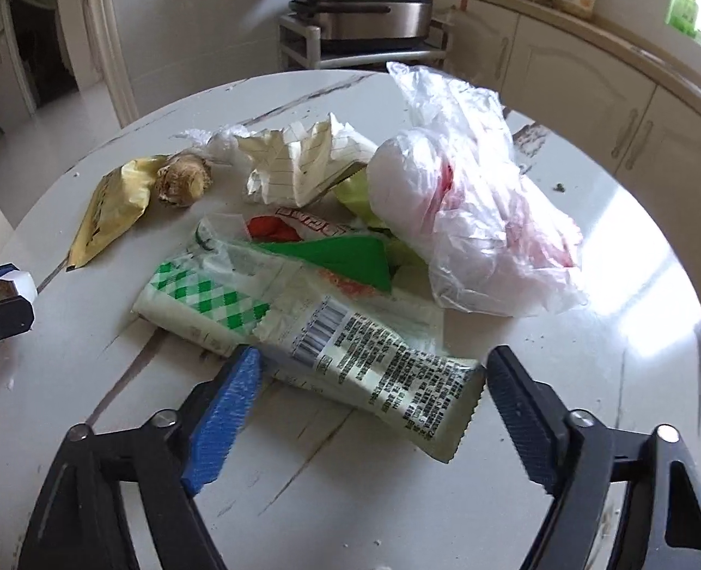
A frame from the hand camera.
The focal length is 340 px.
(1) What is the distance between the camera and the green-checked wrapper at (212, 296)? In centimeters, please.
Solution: 13.3 centimeters.
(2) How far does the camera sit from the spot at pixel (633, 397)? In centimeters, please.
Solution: 11.9 centimeters.
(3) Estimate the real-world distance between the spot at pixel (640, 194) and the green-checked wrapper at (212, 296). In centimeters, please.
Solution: 87.2 centimeters.
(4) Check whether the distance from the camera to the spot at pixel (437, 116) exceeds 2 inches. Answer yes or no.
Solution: Yes.
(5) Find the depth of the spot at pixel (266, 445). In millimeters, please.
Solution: 117 millimeters.
